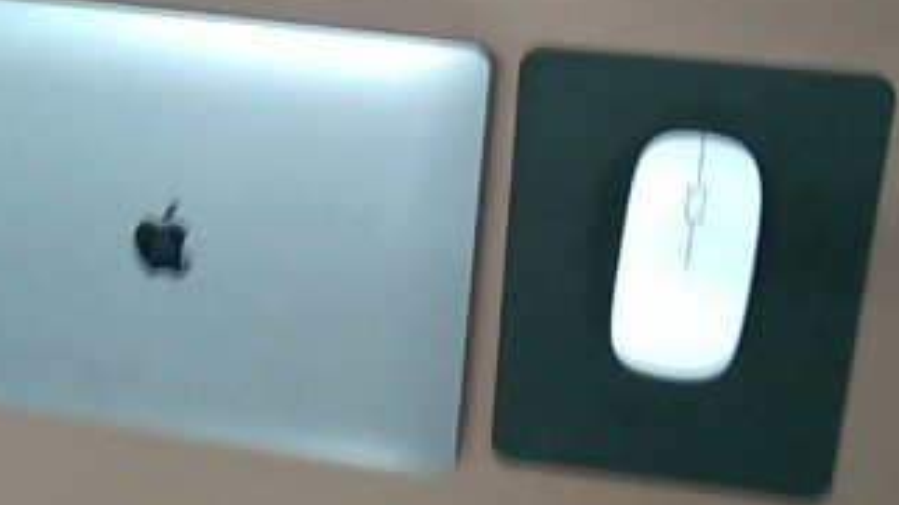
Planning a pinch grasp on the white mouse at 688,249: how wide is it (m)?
0.059 m

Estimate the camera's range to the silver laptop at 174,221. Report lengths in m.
0.517 m

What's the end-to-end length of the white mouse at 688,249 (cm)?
11.7 cm

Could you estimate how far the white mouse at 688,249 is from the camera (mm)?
481 mm

